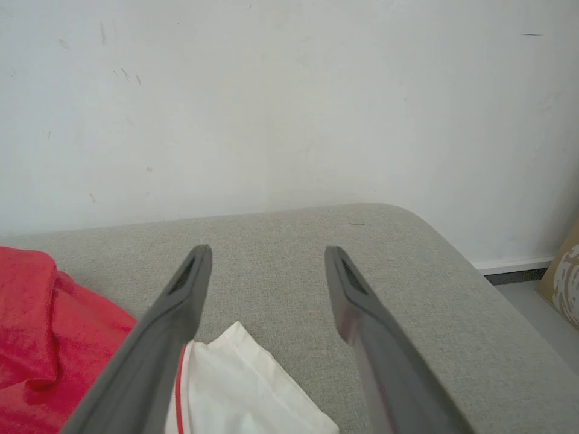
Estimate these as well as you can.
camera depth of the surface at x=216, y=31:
41 cm
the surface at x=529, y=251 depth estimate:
74 cm
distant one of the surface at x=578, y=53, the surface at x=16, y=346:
the surface at x=578, y=53
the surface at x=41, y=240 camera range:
41 cm
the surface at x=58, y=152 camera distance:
47 cm
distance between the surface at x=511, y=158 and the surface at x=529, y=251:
29 cm
